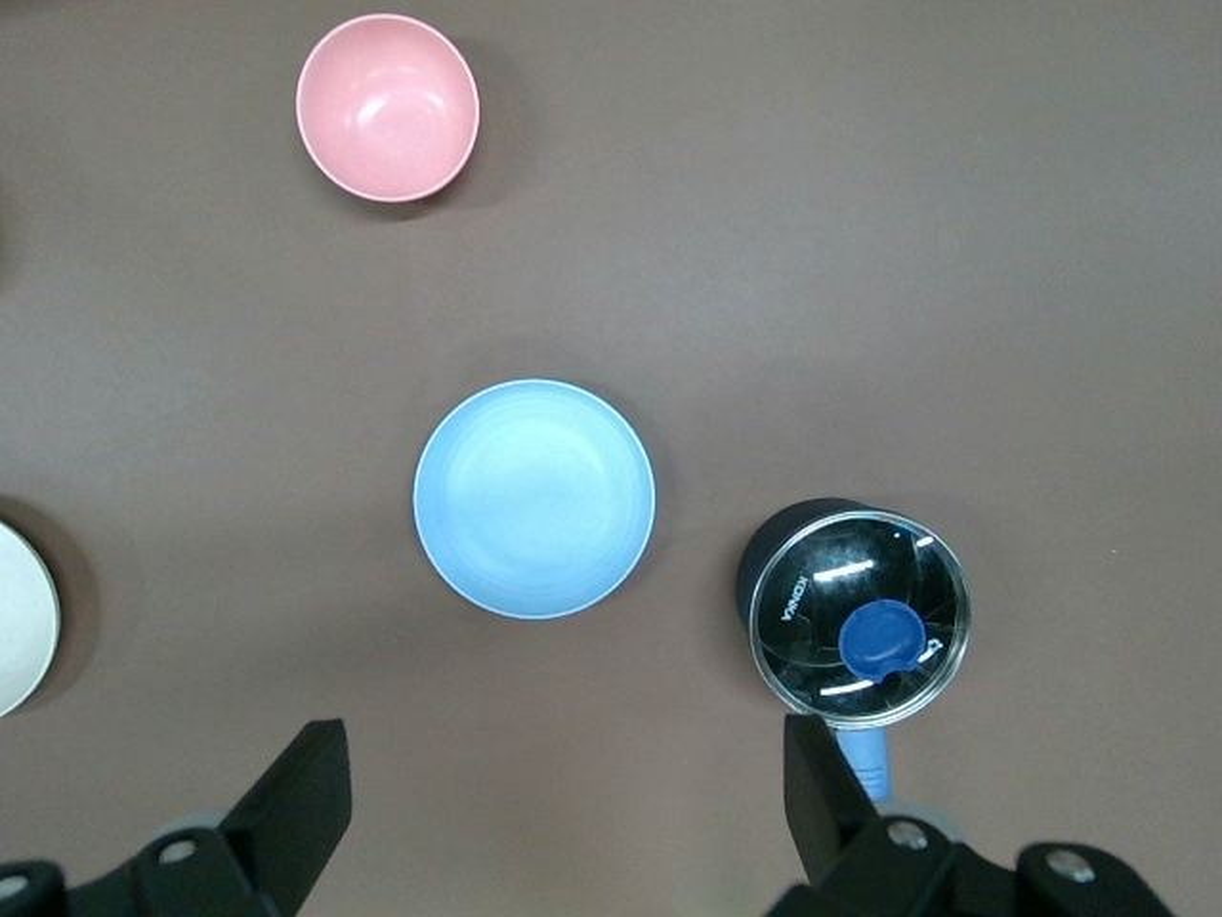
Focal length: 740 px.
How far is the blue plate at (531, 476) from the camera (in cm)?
61.6
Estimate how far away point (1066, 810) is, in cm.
66.7
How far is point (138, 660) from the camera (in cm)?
63.8
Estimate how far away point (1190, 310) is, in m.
0.625
